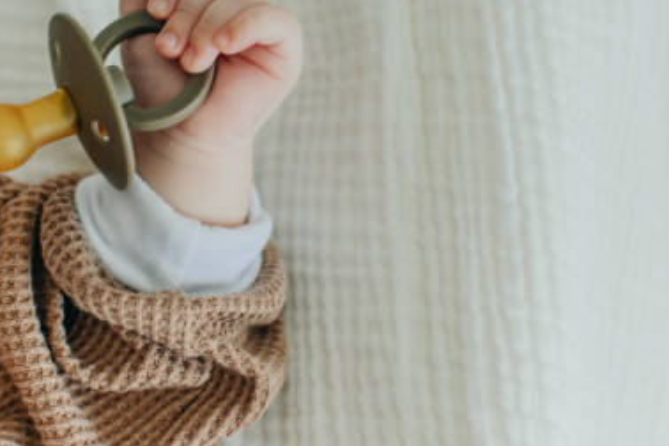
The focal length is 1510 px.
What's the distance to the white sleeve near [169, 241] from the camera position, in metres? 0.383 metres.
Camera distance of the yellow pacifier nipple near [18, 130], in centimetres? 32.7 centimetres.
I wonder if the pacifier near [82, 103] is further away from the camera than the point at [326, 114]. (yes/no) No.
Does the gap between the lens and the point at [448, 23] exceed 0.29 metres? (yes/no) Yes.
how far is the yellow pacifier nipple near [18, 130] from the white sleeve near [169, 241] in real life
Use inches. 2.7 inches.
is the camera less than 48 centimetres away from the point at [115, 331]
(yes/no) Yes.
